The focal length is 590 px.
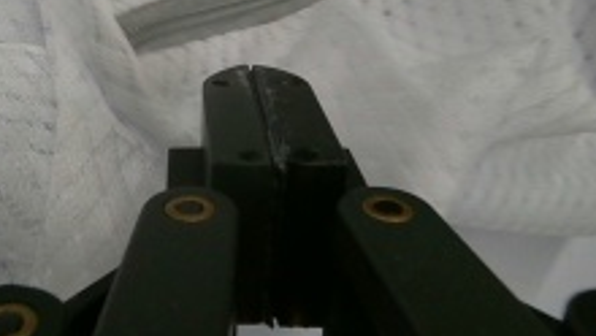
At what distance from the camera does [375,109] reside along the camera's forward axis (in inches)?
7.31

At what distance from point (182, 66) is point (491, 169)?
4.32 inches

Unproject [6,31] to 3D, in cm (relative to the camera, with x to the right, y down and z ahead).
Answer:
(-7.2, -3.4, 13.4)

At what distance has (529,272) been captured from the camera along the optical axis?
0.228 metres

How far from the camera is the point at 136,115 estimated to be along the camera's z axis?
14.5cm

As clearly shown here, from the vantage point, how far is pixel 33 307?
0.060 m

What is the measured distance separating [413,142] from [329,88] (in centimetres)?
3.0

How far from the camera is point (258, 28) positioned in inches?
6.92

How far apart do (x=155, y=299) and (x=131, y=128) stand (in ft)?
0.305

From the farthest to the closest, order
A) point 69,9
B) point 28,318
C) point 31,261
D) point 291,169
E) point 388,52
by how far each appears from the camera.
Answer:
point 388,52, point 69,9, point 31,261, point 291,169, point 28,318

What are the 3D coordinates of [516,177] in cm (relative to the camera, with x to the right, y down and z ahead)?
(7.1, 0.2, 21.3)

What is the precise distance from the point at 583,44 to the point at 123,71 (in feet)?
0.579

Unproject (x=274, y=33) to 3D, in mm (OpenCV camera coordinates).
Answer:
(-7, -41, 179)

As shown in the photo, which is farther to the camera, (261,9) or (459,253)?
(261,9)

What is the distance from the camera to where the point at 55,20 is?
14.1 cm

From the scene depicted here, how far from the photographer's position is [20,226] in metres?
0.112

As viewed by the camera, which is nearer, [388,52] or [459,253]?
[459,253]

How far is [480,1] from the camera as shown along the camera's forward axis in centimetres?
21.4

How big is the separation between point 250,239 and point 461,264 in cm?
3.0

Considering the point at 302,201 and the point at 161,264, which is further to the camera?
the point at 302,201

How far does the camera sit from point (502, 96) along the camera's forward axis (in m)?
0.210

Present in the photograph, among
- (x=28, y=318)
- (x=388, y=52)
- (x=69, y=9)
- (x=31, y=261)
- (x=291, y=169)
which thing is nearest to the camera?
(x=28, y=318)

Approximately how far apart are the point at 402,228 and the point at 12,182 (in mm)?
79
